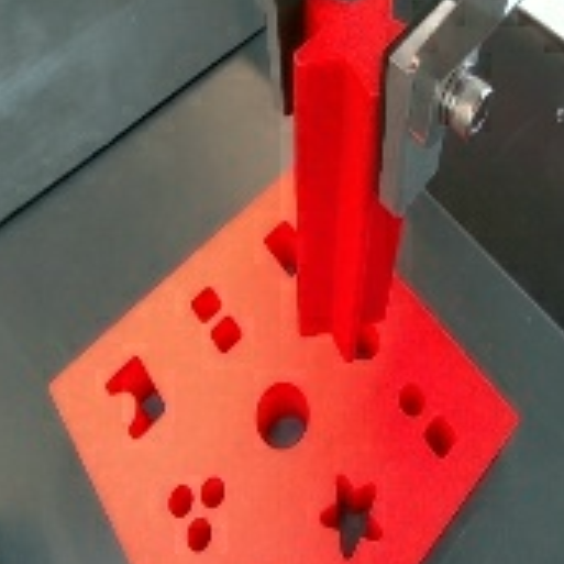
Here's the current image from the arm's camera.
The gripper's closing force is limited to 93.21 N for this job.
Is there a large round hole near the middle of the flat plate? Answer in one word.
Yes
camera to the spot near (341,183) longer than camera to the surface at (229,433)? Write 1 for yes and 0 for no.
0
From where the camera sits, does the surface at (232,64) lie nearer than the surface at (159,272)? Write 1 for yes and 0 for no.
0
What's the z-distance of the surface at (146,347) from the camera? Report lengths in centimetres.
37.9 cm
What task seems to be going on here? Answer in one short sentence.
A gripper is holding a long peg over a plate with shaped holes, seemingly to insert it.
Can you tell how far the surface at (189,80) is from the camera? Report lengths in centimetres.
55.6 cm
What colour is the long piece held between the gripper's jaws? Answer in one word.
Red
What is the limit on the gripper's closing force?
93.21 N
